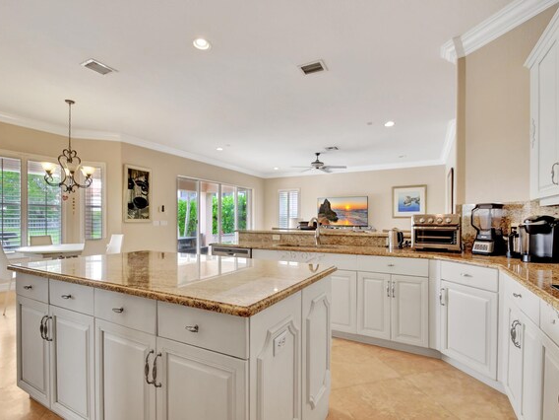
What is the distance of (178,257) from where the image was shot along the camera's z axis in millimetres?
2165

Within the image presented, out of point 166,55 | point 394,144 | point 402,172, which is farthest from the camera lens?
point 402,172

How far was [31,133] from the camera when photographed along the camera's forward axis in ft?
15.4

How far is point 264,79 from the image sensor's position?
125 inches

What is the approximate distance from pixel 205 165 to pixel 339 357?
588cm

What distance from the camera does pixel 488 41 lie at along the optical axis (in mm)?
2439

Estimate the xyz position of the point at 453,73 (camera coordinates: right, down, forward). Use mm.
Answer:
(1833, -1436, 3001)

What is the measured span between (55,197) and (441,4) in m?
5.87

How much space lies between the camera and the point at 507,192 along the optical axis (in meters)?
2.37

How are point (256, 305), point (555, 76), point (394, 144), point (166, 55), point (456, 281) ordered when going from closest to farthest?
1. point (256, 305)
2. point (555, 76)
3. point (456, 281)
4. point (166, 55)
5. point (394, 144)

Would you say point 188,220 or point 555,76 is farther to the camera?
point 188,220

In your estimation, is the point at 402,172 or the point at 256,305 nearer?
the point at 256,305

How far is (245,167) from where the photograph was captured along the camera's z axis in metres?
8.61

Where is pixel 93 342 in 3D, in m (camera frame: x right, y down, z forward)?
(-0.94, 0.67, 1.47)

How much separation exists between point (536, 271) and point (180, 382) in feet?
6.63

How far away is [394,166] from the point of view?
7876 mm

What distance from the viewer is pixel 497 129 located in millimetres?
2431

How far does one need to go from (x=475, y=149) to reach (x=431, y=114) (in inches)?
72.1

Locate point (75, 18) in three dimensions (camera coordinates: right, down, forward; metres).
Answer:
(-1.56, -1.46, 2.24)

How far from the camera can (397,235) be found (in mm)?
3036

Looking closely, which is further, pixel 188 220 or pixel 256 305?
pixel 188 220

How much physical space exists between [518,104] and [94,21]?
3408 mm

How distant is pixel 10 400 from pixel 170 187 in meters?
4.80
